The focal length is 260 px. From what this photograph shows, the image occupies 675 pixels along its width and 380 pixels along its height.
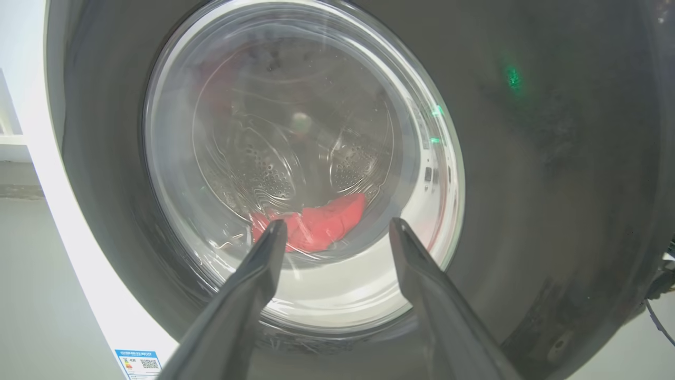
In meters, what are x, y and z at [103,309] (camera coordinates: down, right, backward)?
(0.158, -0.352, -0.366)

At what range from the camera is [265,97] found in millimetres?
321

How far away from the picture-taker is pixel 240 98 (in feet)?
1.039

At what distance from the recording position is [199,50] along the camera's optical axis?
0.260 metres

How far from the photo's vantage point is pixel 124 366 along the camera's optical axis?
1.408ft

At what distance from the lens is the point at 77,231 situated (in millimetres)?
302

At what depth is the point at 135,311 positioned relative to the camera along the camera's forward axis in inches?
14.66

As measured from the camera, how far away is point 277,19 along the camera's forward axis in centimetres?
25.2

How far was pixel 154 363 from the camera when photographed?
1.401 ft

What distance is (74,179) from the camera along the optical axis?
0.243 metres
